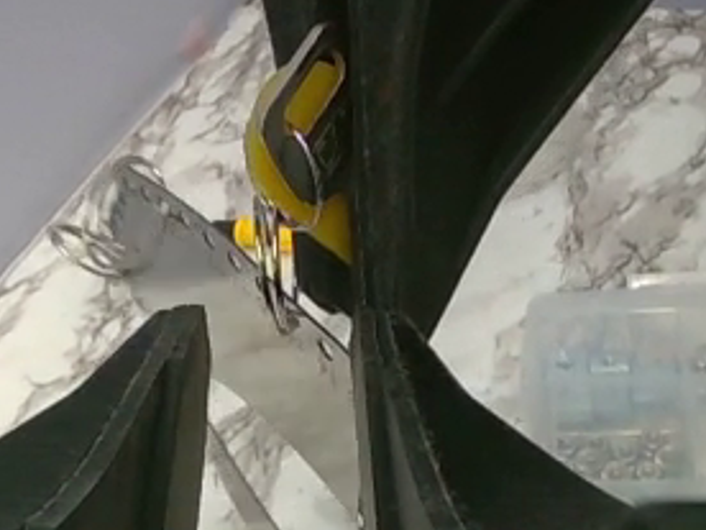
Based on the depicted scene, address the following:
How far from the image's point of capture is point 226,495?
1.611 ft

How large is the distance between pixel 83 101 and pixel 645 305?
1.382 ft

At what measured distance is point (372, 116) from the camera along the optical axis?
145mm

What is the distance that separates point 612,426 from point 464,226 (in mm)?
327

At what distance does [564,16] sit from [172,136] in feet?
1.93

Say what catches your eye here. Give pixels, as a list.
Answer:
- keyring (292,395)

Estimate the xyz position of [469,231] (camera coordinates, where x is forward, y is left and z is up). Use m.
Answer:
(0.163, -0.019, 0.006)

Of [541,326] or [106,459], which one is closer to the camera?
[106,459]

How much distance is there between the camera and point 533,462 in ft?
0.29

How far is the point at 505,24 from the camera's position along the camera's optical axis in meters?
0.15

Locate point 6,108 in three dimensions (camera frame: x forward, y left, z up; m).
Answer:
(0.650, 0.229, 0.103)

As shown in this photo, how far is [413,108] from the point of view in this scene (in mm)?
145

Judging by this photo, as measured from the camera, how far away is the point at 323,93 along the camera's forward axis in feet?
0.48

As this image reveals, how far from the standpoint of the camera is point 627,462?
0.45m

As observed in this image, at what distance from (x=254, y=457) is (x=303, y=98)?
383 mm

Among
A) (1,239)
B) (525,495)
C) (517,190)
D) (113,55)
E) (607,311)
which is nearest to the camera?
(525,495)

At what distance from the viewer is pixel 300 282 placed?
0.17 meters

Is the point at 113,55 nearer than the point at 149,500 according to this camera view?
No
